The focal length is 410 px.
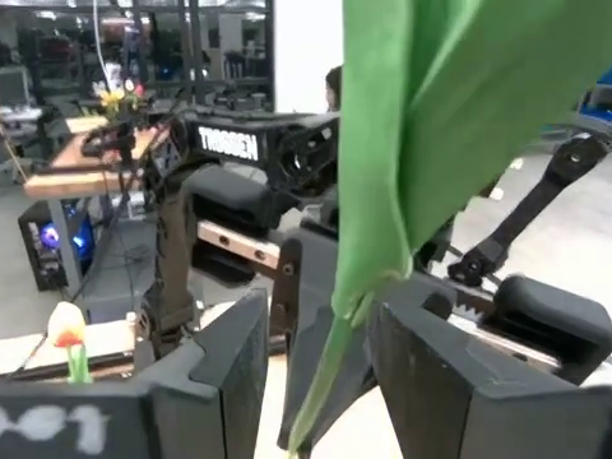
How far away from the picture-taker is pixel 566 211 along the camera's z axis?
149.85 inches

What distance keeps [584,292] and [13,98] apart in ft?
15.924

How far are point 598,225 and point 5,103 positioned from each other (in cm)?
533.4

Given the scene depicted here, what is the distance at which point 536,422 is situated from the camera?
1.85 inches

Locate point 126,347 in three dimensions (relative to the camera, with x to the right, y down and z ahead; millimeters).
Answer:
(-337, 221, 752)

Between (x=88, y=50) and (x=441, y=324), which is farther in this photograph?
(x=88, y=50)

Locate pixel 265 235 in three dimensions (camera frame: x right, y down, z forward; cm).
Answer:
(-2.0, 0.3, 20.4)

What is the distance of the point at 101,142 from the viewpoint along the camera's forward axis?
68.55 inches

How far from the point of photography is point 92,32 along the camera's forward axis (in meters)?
4.072

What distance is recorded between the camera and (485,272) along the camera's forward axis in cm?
83.4

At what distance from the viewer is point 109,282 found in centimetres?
223.5

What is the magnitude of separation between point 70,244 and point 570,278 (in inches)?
117.67

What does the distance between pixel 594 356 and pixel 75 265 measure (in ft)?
7.345

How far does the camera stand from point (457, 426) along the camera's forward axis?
63 millimetres

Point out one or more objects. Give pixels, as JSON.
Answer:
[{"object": "broad leaf", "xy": [434, 116]}, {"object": "stem", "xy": [319, 384]}]

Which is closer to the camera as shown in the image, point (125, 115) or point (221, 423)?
point (221, 423)

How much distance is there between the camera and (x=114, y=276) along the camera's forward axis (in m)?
2.306

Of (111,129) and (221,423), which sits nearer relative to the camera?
(221,423)
